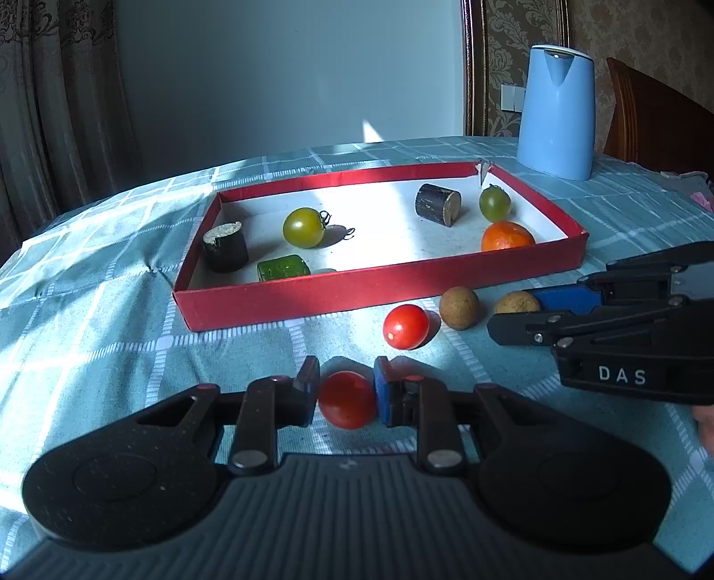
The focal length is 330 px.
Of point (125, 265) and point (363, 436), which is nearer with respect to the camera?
point (363, 436)

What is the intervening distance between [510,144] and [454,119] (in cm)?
44.3

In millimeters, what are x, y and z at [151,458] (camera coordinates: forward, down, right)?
(53, 37, -41)

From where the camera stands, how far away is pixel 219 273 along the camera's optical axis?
25.7 cm

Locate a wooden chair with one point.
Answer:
[647, 130]

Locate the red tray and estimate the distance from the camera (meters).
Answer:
(311,298), 0.201 meters

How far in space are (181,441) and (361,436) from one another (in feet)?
0.317

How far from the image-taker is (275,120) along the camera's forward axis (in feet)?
3.366

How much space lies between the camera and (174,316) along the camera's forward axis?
0.714 feet

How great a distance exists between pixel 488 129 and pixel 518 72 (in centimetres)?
23.5

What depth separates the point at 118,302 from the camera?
23.5cm

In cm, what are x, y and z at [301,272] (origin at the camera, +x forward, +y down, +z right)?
(20.4, -0.6, -2.9)

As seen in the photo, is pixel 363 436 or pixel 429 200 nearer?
pixel 363 436

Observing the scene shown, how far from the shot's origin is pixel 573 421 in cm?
6.2

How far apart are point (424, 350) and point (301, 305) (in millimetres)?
79

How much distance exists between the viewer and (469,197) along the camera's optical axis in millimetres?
356

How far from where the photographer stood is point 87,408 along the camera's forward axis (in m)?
0.146

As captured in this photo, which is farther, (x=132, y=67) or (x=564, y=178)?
(x=132, y=67)

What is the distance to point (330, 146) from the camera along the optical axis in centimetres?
61.2

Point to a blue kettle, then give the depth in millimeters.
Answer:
(557,112), 411 millimeters

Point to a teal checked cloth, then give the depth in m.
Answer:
[89, 312], 0.224 m

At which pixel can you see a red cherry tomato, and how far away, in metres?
[347, 398], 0.129 metres
